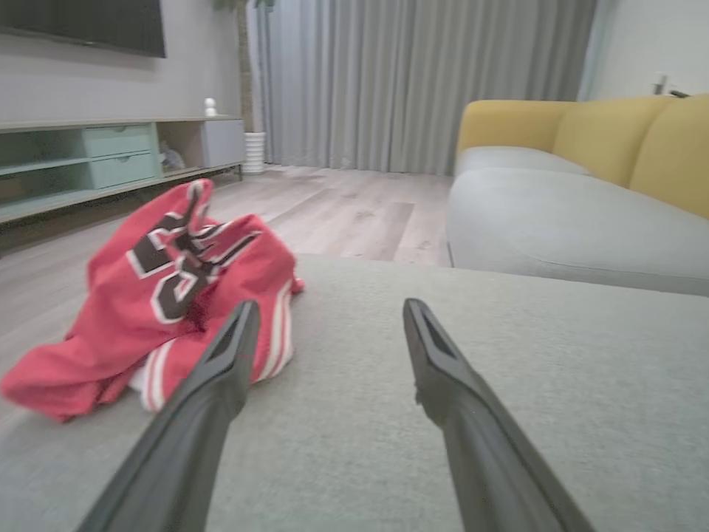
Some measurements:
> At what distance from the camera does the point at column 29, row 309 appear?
3.3 feet
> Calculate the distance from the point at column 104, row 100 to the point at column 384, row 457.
8.6 feet
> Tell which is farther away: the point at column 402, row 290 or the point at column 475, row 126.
The point at column 475, row 126
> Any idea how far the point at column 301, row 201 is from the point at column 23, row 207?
4.8 feet
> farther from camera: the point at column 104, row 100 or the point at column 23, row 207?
The point at column 104, row 100
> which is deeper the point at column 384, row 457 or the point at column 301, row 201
The point at column 301, row 201
